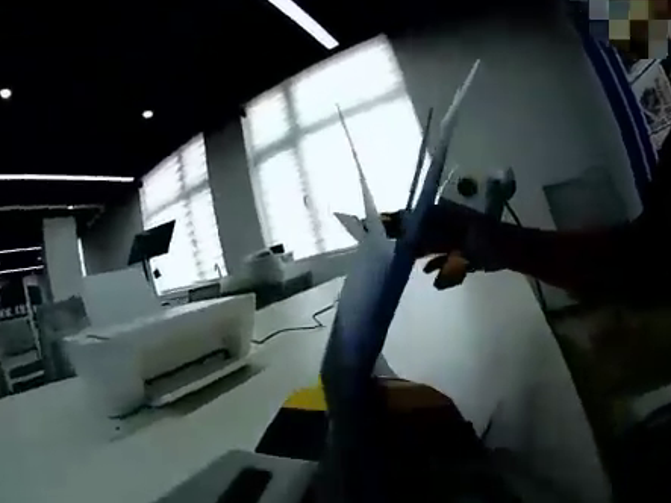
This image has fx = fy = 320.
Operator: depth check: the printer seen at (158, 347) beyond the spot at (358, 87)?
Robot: No
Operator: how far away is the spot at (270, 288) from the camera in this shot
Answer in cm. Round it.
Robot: 260 centimeters
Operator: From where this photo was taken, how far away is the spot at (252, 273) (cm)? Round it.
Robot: 263 centimeters
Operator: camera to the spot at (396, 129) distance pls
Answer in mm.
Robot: 2451 millimeters
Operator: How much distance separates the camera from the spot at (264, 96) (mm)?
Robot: 3052 millimeters
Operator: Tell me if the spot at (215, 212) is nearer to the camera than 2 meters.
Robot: No
